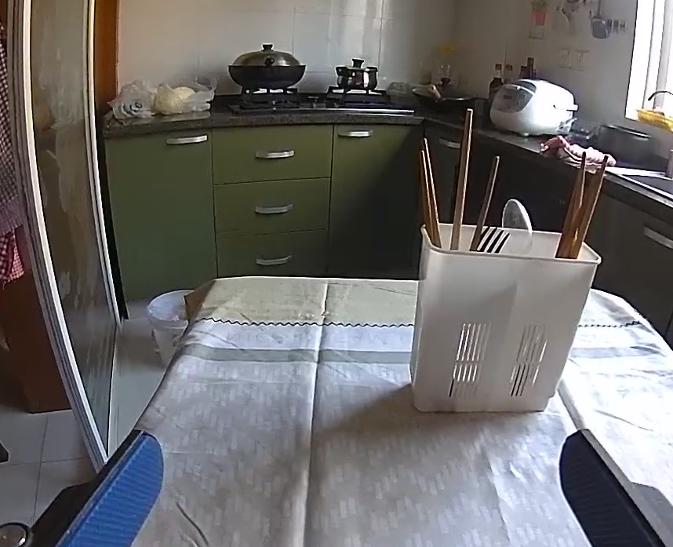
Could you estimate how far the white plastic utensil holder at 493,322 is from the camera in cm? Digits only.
37
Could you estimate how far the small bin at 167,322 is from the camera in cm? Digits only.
154
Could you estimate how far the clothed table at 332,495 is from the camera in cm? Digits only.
33
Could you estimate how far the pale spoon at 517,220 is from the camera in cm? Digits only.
40
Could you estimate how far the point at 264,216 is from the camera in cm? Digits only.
189
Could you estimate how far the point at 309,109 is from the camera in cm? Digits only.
181
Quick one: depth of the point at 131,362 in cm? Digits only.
161
